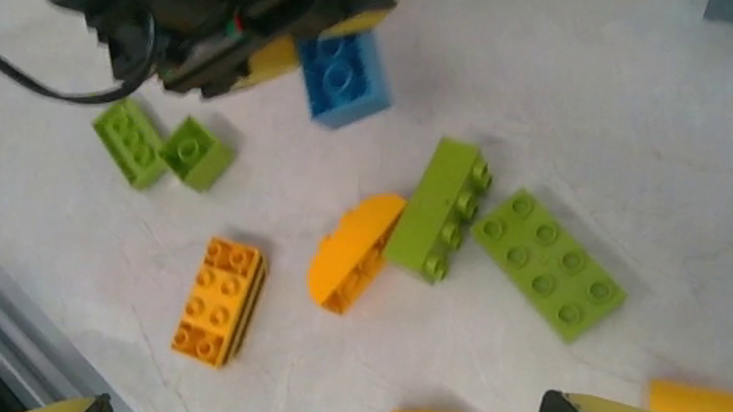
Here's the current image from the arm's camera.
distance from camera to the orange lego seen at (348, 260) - 11.3 inches
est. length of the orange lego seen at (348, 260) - 2.4 inches
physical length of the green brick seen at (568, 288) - 2.4 inches
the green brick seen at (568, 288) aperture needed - 1.2 inches
